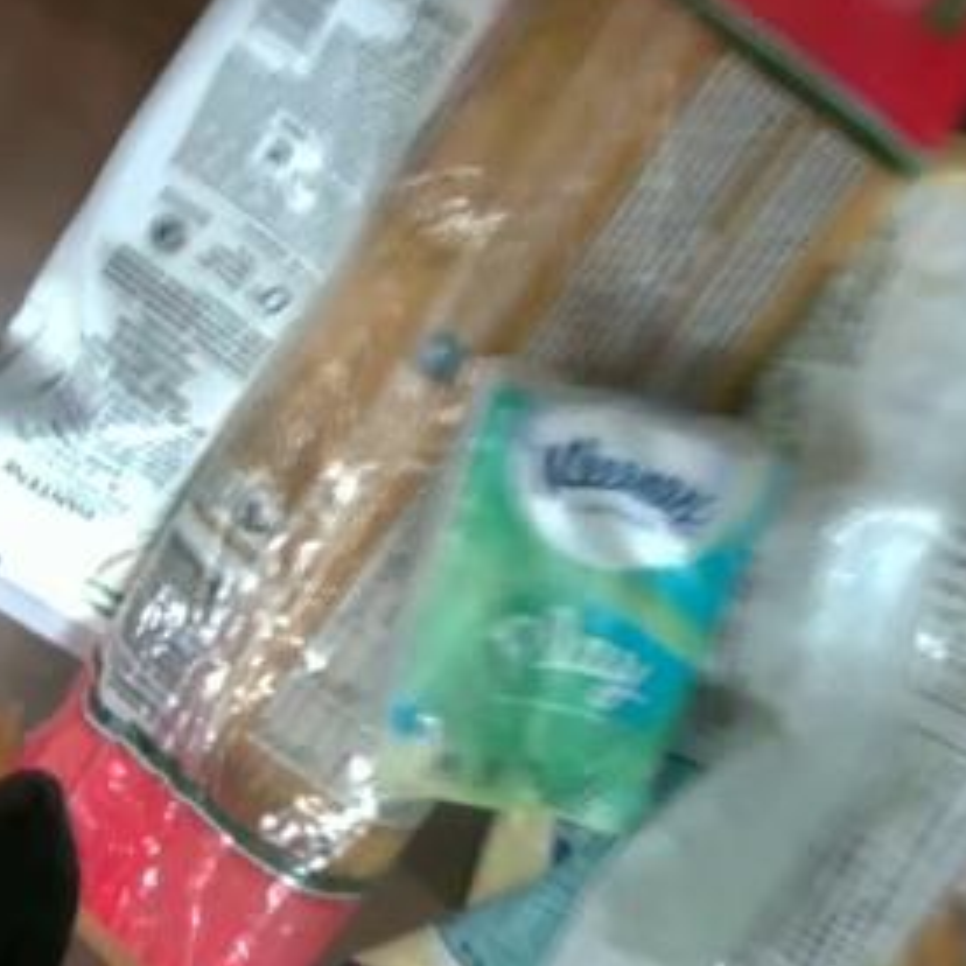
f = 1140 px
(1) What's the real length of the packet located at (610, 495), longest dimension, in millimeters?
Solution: 72 millimeters
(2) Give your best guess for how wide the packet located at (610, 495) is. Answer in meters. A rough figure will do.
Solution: 0.05 meters
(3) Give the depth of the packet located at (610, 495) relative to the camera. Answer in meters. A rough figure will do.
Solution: 0.18 meters
